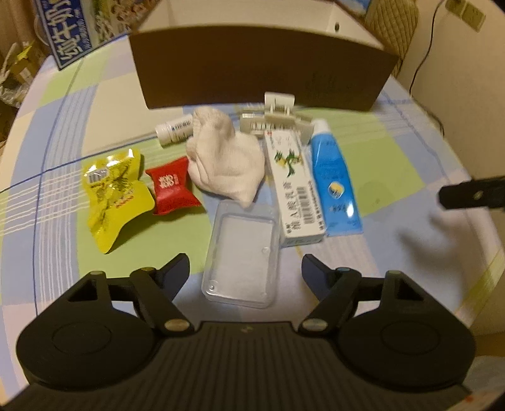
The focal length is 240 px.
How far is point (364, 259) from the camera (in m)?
0.216
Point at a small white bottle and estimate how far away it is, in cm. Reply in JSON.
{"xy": [174, 130], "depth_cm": 25.3}
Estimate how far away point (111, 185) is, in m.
0.212
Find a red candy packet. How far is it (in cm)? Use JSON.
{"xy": [172, 187], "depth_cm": 21.3}
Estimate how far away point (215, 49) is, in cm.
22.1
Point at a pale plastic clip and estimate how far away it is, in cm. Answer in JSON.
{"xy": [275, 119], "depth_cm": 25.1}
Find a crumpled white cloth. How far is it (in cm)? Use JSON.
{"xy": [224, 161], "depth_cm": 21.6}
